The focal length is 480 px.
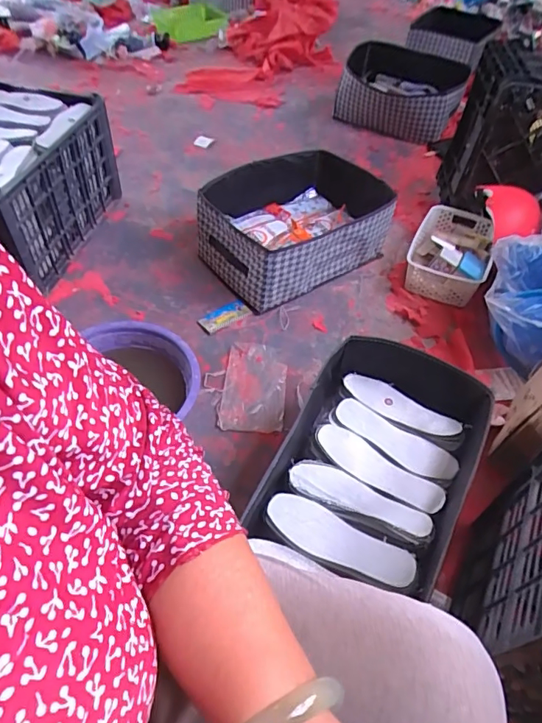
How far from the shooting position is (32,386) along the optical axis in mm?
206

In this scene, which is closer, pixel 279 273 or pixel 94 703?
pixel 94 703

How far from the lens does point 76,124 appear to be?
131.2cm

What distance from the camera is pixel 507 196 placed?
1.177 metres

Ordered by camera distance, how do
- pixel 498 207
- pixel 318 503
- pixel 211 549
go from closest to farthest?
pixel 211 549 → pixel 318 503 → pixel 498 207

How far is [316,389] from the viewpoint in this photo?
2.611ft

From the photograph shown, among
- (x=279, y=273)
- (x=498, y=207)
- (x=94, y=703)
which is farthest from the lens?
(x=498, y=207)

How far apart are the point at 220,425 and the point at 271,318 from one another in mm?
317

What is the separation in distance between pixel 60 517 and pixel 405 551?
1.996 feet

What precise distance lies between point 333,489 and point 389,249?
791mm

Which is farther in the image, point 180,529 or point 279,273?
point 279,273

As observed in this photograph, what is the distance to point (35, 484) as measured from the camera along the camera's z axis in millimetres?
199

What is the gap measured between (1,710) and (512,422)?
0.889m

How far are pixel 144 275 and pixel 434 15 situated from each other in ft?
6.023

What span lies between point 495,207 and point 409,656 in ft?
3.714

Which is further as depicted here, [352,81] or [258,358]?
[352,81]

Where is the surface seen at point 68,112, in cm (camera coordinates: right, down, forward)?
(-54.9, -67.8, 131.6)

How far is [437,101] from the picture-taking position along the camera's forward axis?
5.127ft

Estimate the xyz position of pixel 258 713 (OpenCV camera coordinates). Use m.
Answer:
(-0.006, 0.168, 0.231)

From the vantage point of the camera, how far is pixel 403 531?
0.718 metres

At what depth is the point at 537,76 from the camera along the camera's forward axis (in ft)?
3.583

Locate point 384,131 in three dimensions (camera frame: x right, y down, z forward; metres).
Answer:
(0.403, -0.820, 1.724)

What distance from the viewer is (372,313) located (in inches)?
46.61
